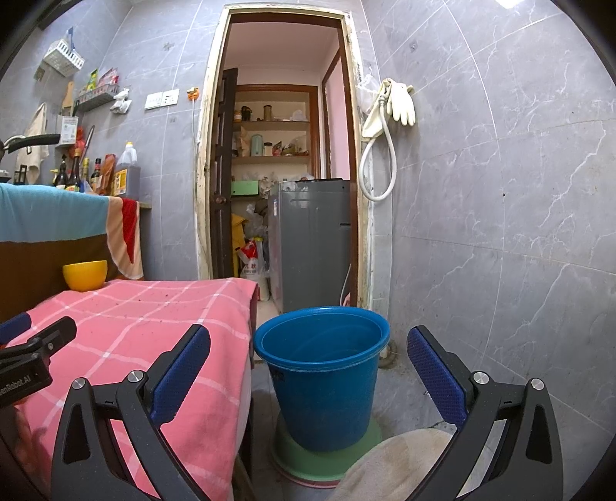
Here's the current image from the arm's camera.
is point x=302, y=221 closer than 5.8 ft to the camera Yes.
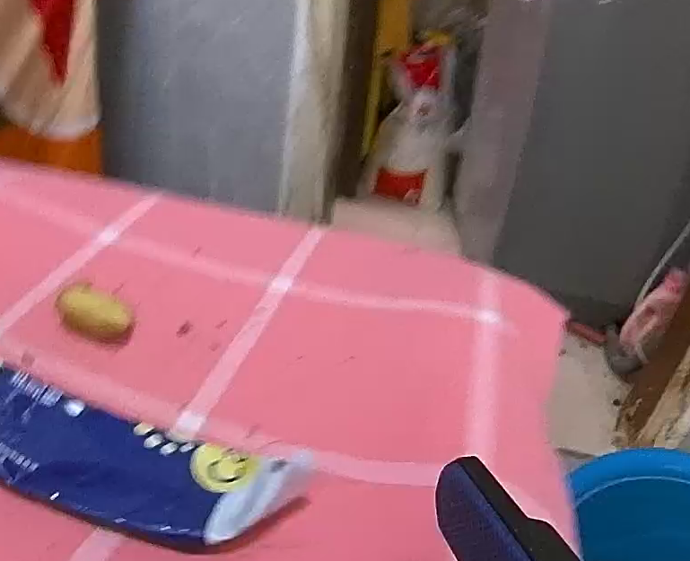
is point x=142, y=131 closer than 6 ft to the camera Yes.
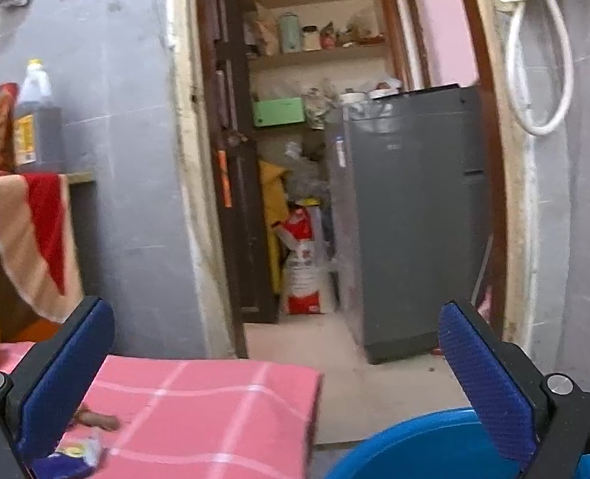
is point x=383, y=59 closer than 10 ft to the camera Yes.
